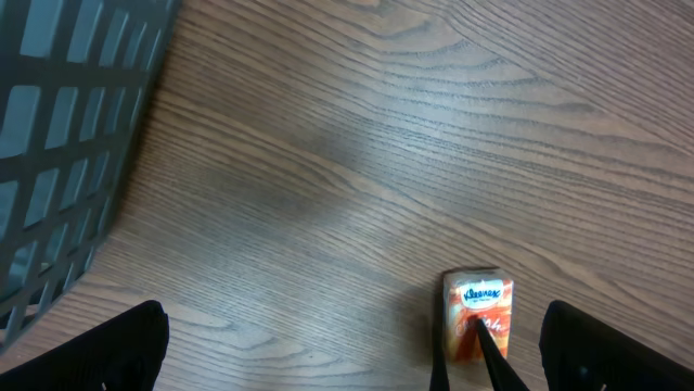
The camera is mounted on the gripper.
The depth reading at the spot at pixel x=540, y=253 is 30.2cm.
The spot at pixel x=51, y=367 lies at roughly 6.0cm from the camera.
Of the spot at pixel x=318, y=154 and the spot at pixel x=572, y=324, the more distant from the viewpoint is the spot at pixel x=318, y=154.
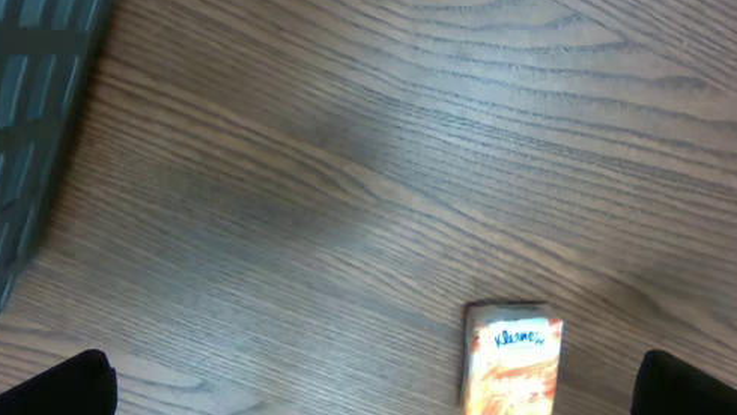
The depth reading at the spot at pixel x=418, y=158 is 27.4cm.
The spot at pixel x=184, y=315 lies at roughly 28.9cm from the camera.
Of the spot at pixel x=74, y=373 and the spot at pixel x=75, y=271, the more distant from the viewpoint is the spot at pixel x=75, y=271.
